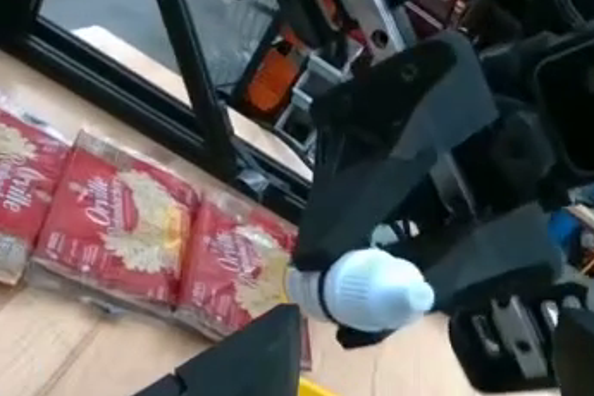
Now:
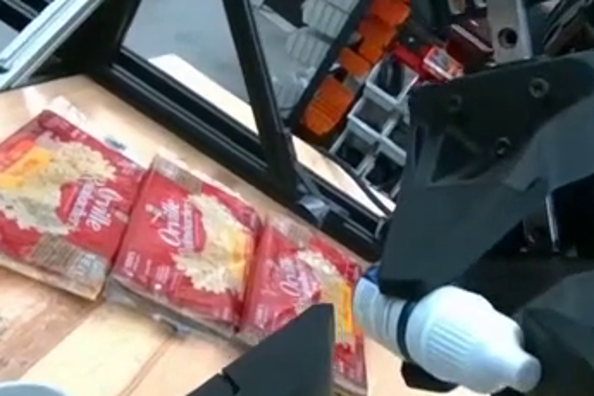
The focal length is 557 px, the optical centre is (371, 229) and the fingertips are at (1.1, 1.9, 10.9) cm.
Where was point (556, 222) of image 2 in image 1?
[467, 187]
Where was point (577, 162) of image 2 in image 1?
[455, 127]
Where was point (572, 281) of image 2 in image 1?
[483, 232]
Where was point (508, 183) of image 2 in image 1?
[396, 155]
